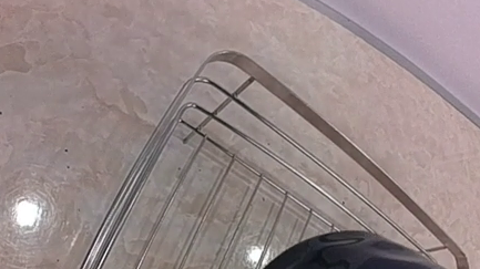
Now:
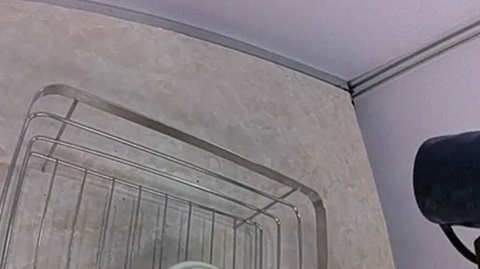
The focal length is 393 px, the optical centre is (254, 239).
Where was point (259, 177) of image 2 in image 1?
[403, 216]
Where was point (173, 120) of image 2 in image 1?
[335, 128]
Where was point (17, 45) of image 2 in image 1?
out of view
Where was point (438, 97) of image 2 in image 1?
out of view
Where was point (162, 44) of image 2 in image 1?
[340, 43]
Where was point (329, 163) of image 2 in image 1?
[469, 219]
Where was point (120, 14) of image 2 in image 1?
out of view
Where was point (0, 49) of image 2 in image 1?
out of view
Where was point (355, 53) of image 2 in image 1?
out of view
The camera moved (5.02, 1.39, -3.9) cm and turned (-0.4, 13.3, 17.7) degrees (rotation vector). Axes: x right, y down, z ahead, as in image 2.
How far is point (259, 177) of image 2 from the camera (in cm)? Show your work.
In image 1: (403, 216)
Lens distortion: too large to triangulate
Estimated depth ~ 53.1 cm
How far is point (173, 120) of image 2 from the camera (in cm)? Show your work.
In image 1: (335, 128)
Lens distortion: too large to triangulate
Estimated depth ~ 45.2 cm
